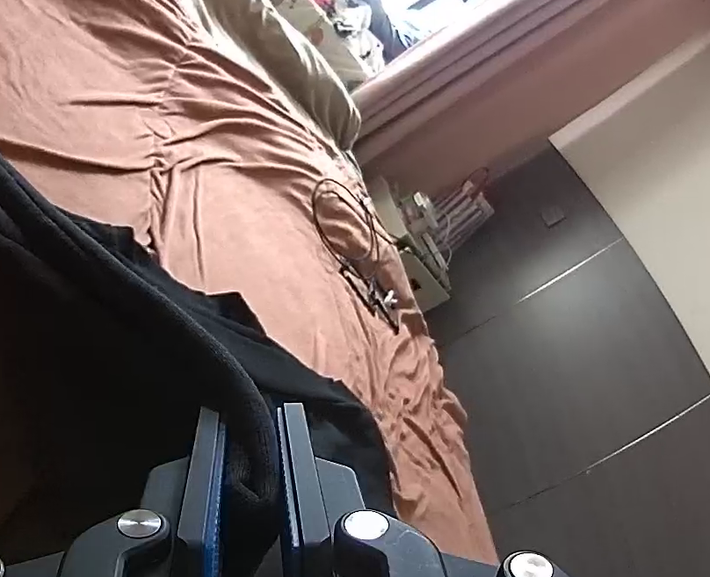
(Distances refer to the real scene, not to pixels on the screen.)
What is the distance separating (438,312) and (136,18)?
1.69 metres

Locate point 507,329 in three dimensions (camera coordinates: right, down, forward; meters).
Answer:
(0.579, 0.154, 1.986)

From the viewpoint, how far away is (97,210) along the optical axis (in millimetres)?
427

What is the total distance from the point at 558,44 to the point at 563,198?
0.62 metres

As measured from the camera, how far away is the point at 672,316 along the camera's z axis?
165.8cm

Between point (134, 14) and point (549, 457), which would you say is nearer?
point (134, 14)

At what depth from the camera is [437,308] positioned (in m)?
2.18

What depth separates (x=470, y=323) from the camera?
6.814 feet

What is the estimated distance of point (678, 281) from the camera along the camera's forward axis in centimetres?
169.4

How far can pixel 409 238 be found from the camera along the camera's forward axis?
6.273 ft

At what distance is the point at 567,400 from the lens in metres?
1.74

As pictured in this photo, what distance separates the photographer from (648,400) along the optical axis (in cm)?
157.7

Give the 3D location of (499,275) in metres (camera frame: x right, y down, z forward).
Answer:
(0.577, -0.049, 2.102)

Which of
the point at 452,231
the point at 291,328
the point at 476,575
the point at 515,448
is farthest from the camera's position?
the point at 452,231

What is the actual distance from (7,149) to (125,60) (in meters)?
0.35

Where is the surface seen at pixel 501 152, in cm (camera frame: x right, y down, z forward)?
(62.3, -55.1, 215.1)

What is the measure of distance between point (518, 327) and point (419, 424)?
1194 mm

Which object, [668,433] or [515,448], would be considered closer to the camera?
[668,433]

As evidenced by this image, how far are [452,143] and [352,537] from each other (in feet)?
6.79

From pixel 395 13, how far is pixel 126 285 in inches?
86.55

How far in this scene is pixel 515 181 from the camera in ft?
7.41

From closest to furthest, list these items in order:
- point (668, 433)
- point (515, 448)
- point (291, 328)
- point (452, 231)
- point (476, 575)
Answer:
1. point (476, 575)
2. point (291, 328)
3. point (668, 433)
4. point (515, 448)
5. point (452, 231)

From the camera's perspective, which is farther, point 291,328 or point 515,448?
point 515,448
